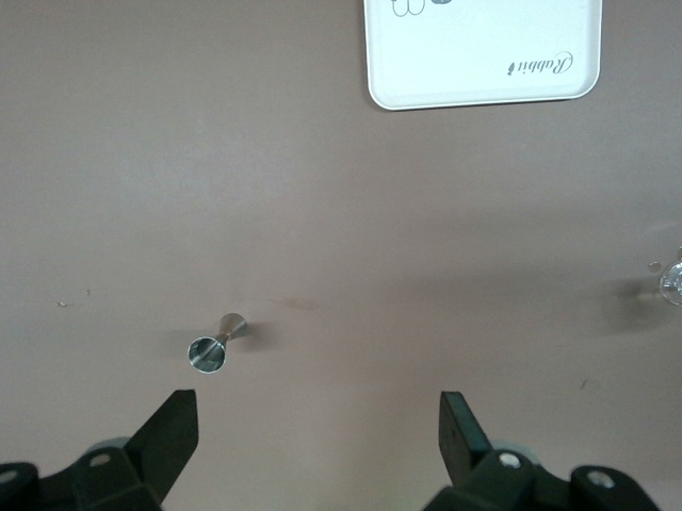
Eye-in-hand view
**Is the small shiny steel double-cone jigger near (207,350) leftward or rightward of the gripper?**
My answer: left.

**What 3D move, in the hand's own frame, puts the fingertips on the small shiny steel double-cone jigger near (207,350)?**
It's 16.4 cm to the left, 8.4 cm down and 35.1 cm forward.

